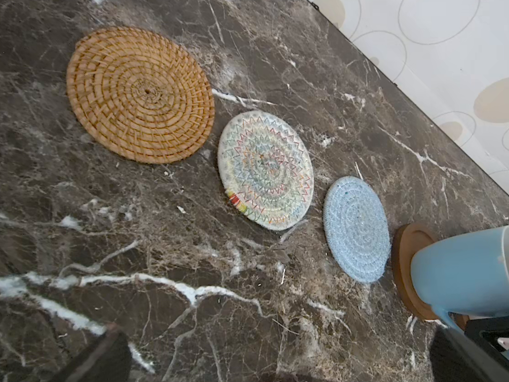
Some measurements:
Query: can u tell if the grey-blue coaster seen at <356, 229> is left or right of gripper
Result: right
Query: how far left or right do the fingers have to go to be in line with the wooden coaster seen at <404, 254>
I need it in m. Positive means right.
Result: 0.151
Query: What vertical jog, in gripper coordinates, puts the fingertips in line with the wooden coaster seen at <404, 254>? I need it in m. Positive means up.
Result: -0.158
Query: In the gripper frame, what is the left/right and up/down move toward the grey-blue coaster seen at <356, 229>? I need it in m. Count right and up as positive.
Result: (0.085, -0.112)
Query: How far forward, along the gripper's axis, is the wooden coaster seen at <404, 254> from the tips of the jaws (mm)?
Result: 226
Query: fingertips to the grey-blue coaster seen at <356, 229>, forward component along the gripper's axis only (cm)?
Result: 21.1
